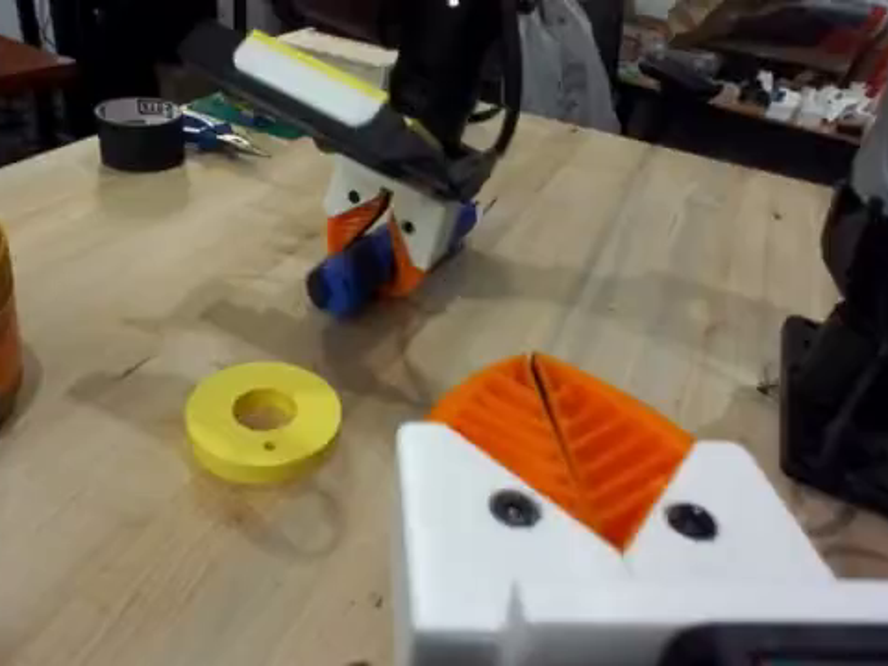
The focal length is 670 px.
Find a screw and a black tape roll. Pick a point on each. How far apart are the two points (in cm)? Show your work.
Screw: at (517, 502), depth ≈ 11.8 cm
Black tape roll: at (139, 121), depth ≈ 68.0 cm
Difference in the image plane ≈ 35.7 cm
Depth difference = 68.0 − 11.8 = 56.2 cm
Distance = √(difference in the image plane² + depth difference²) = √(35.7² + 56.2²) = 66.6 cm
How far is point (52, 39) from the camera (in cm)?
256.4
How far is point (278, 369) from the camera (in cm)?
42.0
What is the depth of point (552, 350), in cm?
49.2
